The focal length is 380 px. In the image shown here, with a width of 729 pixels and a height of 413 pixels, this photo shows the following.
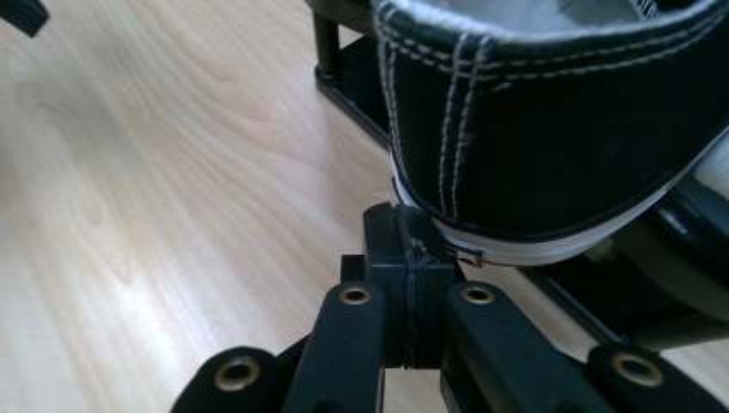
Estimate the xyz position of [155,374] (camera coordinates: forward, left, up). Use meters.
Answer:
(0.195, 0.110, -0.088)

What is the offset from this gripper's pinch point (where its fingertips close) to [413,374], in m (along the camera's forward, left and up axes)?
(0.082, -0.017, -0.081)

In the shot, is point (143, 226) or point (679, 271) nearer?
point (679, 271)

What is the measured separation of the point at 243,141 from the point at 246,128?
0.01 m

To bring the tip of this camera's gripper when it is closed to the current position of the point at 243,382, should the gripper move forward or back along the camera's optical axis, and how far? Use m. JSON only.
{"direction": "back", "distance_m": 0.057}

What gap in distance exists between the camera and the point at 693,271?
11.1 cm

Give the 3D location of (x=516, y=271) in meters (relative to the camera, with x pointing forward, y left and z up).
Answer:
(0.217, -0.089, -0.038)

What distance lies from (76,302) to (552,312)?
0.887 ft

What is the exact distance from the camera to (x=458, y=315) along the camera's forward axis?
0.07m

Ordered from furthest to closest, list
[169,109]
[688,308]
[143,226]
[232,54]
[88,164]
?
1. [232,54]
2. [169,109]
3. [88,164]
4. [143,226]
5. [688,308]

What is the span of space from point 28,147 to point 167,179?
0.11 m

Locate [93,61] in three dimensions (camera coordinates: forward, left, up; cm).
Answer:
(29.9, 21.8, 11.7)

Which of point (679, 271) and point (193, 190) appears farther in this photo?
point (193, 190)

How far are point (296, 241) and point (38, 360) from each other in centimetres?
14.9

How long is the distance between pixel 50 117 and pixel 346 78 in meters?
0.22

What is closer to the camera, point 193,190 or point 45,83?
point 193,190

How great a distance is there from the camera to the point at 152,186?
246 millimetres

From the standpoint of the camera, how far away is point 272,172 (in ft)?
0.82

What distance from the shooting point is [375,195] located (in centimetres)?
24.2

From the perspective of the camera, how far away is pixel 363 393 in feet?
0.17

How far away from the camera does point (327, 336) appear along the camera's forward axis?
61mm

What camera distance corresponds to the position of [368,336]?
6.1 centimetres

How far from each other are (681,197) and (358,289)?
0.10 metres

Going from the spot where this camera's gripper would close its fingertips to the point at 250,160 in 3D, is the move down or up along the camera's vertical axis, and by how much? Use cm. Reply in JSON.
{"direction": "up", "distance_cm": 3.7}

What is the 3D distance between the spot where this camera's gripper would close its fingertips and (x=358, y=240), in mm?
117

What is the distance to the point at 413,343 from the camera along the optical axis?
8.1cm

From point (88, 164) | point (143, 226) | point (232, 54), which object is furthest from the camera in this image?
point (232, 54)
